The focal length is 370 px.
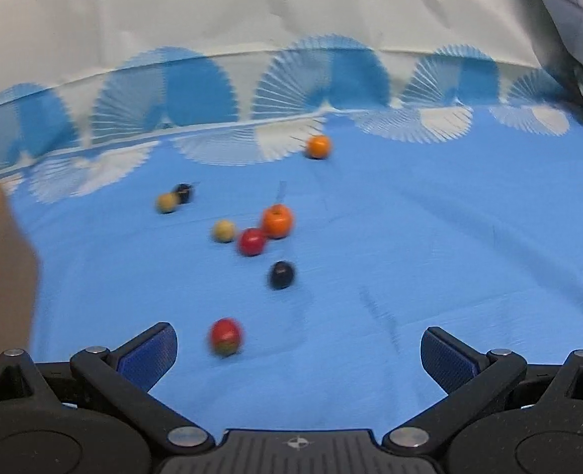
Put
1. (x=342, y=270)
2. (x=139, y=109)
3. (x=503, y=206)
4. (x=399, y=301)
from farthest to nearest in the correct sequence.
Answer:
(x=139, y=109) → (x=503, y=206) → (x=342, y=270) → (x=399, y=301)

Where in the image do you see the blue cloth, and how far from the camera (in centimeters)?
(454, 255), 39.5 centimeters

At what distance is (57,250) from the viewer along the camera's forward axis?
0.44 meters

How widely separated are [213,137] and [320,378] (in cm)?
46.9

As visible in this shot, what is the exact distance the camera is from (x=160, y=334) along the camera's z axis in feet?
0.38

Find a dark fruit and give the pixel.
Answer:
(281, 275)

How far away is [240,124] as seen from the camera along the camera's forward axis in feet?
2.16

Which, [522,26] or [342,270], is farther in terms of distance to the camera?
[522,26]

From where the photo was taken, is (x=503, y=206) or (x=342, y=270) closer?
(x=342, y=270)

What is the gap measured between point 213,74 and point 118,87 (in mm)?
170

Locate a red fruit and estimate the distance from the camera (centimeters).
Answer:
(251, 241), 41.3 centimeters

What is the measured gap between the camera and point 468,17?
24.91 inches

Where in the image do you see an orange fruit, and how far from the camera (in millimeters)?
(276, 221), 430 millimeters

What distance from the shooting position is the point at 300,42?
615 millimetres

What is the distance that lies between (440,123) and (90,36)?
0.66m

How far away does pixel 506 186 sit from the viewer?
0.49m

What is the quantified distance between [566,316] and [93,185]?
26.34 inches

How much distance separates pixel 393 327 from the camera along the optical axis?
1.085 feet

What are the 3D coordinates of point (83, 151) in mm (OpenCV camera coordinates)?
(-386, -158, 611)

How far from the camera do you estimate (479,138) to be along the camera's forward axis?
606 millimetres

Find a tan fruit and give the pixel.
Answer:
(223, 231)

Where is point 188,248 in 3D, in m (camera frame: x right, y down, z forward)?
(-0.121, 0.014, 0.431)
